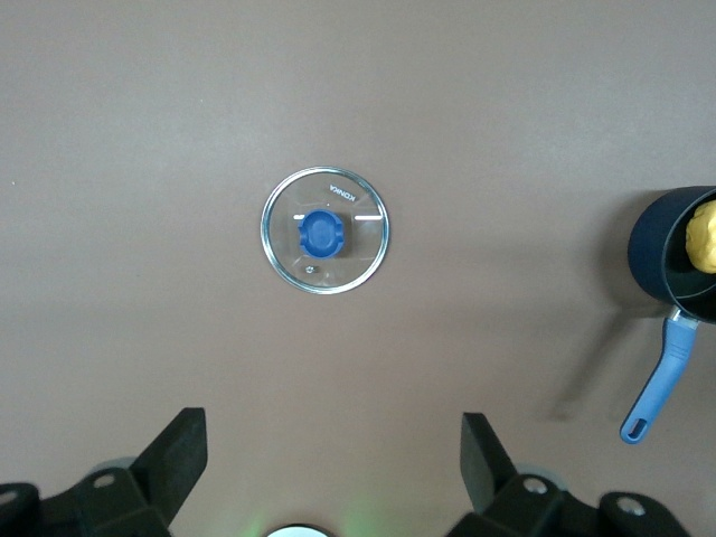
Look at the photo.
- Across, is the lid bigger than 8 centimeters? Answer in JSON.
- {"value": true}
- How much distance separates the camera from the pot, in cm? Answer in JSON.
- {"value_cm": 50.3}
